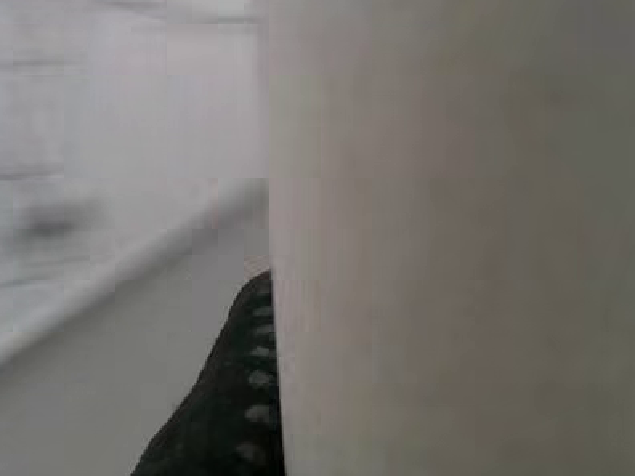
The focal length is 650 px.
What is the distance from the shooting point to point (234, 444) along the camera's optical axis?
2.32 inches

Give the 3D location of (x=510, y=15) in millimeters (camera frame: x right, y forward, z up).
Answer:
(13, 44, 15)

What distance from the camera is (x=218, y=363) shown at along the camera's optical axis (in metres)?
0.07

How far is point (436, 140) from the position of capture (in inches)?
1.87

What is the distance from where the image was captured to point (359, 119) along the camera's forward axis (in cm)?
4.9

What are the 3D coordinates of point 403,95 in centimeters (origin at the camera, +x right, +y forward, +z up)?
(0.6, 4.7, 1.0)

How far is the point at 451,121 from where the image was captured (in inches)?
1.84

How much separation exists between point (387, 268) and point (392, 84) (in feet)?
0.05

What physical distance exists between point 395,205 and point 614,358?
22mm

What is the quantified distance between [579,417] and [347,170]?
28mm

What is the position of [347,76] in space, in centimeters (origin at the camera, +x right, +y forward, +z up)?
(0.2, 4.8, 1.2)

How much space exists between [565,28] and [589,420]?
32 millimetres

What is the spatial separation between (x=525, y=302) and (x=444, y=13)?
0.074 feet

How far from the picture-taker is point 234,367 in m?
0.07

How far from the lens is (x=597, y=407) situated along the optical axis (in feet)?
0.17

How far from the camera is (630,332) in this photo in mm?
50

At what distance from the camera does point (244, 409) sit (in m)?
0.06
